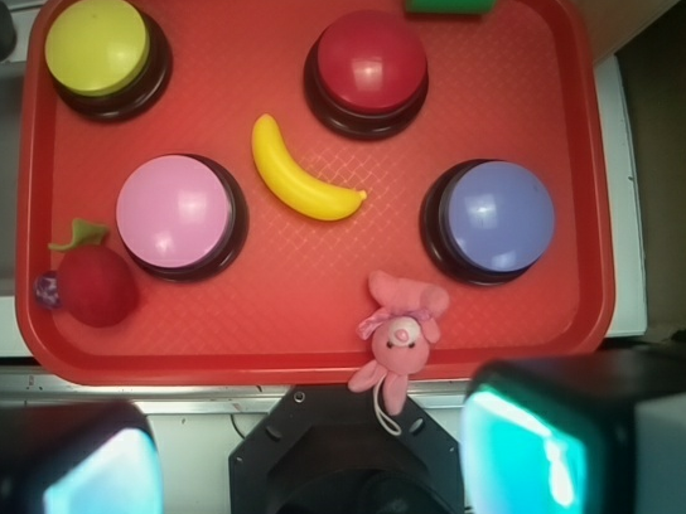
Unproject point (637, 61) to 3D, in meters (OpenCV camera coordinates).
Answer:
(0.226, -0.150, 0.313)

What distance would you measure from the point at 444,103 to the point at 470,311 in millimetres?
148

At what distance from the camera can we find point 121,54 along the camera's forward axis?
0.25 metres

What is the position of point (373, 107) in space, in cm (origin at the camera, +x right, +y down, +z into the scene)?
(2.0, -9.4, 26.5)

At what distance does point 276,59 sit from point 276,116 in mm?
43

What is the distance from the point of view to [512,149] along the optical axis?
0.30 meters

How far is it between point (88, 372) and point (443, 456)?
0.24 m

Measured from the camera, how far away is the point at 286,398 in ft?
0.87

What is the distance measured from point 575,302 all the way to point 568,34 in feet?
0.65

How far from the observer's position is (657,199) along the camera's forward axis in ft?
1.00

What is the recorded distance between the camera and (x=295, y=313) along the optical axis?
27.8 centimetres

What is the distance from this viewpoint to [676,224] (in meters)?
0.29

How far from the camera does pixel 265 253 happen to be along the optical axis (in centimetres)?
28.0

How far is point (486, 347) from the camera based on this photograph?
289 millimetres

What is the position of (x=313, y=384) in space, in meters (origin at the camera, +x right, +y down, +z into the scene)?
(-0.019, 0.083, 0.267)

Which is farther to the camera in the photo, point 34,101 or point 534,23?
point 534,23

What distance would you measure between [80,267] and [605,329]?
34.4 centimetres

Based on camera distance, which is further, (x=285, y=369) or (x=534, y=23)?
(x=534, y=23)

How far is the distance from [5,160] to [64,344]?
14.2 cm

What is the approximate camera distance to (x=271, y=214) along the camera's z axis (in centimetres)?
28.3
